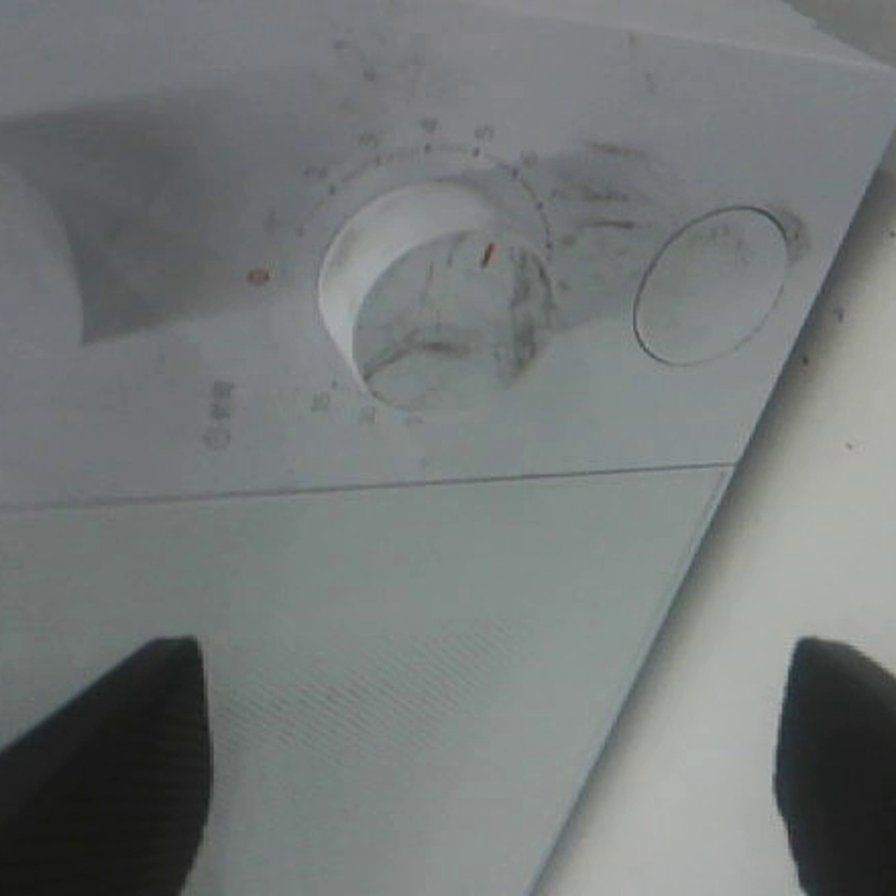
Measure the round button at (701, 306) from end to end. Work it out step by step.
True size ≈ 3.4 cm
Edges: (673, 364), (750, 209)
Apparent size = sqrt((750 - 673)^2 + (364 - 209)^2) = 173 px
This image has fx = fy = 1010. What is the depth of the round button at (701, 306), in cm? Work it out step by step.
Depth = focal length * true size / apparent size = 1010 * 3.4 / 173 = 19.8 cm
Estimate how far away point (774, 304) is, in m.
0.21
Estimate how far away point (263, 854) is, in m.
0.26
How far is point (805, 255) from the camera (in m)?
0.21
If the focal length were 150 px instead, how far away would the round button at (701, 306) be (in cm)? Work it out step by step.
Depth = focal length * true size / apparent size = 150 * 3.4 / 173 = 2.9 cm
